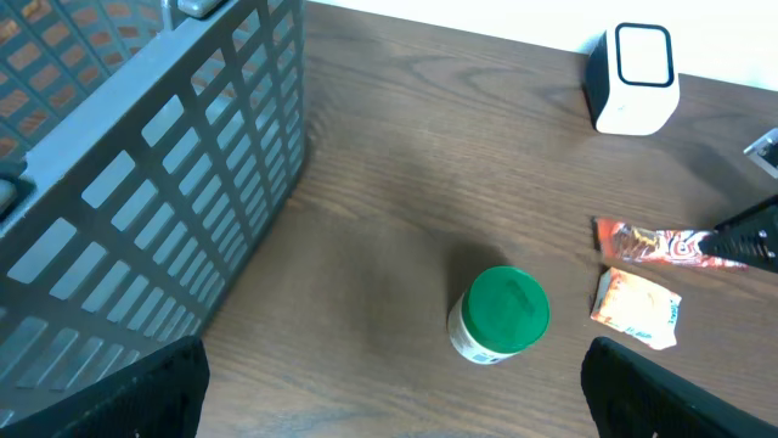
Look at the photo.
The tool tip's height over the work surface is 28.4 centimetres.
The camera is 38.4 centimetres above the work surface.
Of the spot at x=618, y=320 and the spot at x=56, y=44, the spot at x=56, y=44 is higher.
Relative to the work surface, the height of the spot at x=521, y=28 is 1.8 centimetres.
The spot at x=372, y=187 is 0.0 centimetres above the work surface.
